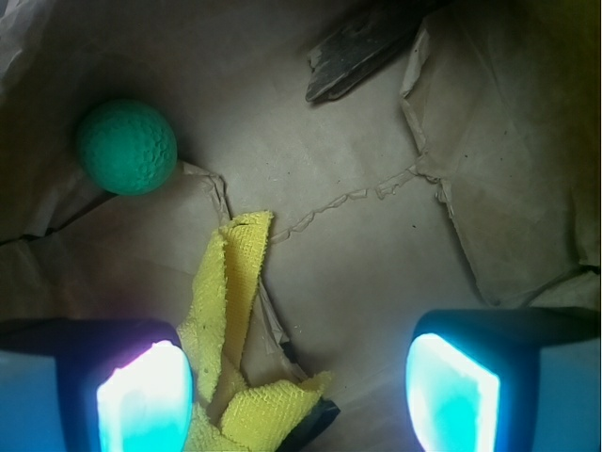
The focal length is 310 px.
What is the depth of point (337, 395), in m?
0.17
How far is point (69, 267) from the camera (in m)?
0.17
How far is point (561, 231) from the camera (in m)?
0.14
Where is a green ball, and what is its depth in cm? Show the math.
Pixel: (127, 147)
Opposite edges: (95, 107), (158, 186)
Span in pixels = sqrt((158 - 95)**2 + (186 - 107)**2) = 101 px
True span ~ 3.9 cm
Depth = focal length * true span / span in pixels = 310 * 3.9 / 101 = 12.0 cm
